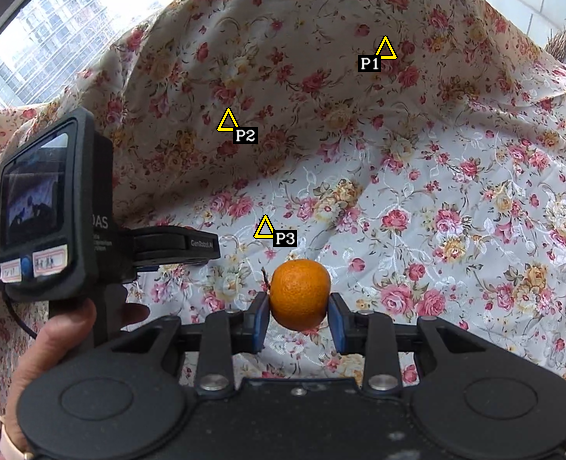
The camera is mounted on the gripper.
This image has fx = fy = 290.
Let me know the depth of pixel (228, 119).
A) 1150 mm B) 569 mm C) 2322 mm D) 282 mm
D)
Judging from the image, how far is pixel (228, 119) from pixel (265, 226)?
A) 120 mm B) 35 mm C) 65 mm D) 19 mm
A)
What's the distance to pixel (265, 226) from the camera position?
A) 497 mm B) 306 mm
B)
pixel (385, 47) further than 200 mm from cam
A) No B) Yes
B)
